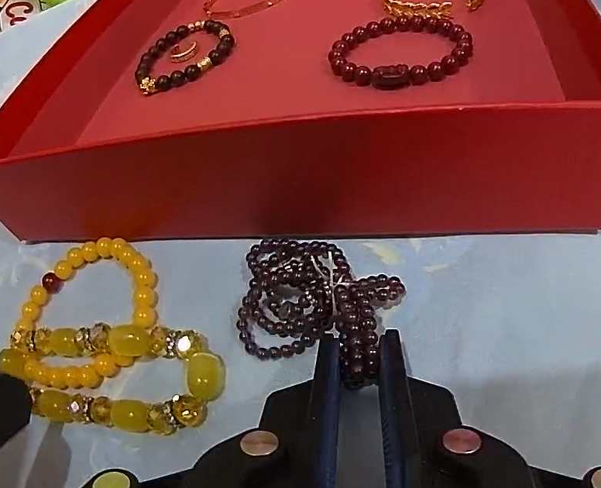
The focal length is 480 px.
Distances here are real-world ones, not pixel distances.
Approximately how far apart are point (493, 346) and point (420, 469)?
0.190ft

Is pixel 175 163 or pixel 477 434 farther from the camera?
pixel 175 163

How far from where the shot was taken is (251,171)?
0.428 feet

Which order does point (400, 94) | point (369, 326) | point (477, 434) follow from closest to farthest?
point (477, 434) → point (369, 326) → point (400, 94)

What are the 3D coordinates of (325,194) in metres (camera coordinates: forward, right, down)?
(0.134, 0.007, -0.014)

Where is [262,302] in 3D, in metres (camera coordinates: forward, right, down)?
(0.144, -0.011, 0.018)

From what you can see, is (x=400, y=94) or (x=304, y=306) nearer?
(x=304, y=306)

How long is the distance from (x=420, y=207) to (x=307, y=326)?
0.046 m

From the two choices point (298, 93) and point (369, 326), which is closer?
point (369, 326)

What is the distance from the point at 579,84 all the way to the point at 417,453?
0.459ft

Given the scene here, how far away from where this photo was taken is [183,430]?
12.8cm

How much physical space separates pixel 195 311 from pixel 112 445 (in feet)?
0.167

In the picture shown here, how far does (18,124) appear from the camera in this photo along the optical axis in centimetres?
19.0

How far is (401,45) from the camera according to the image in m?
0.210

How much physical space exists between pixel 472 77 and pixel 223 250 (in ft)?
0.402

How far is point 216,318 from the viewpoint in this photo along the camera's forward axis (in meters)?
0.147

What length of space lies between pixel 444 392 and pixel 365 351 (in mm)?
32

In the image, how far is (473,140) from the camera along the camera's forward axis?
107 millimetres

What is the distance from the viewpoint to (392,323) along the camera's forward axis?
0.429 ft

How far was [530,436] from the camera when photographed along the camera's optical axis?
0.334 ft

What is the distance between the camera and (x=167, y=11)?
11.85 inches

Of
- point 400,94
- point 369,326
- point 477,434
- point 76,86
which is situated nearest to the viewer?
point 477,434

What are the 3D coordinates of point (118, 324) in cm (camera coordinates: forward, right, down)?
(15.6, -6.3, 2.8)
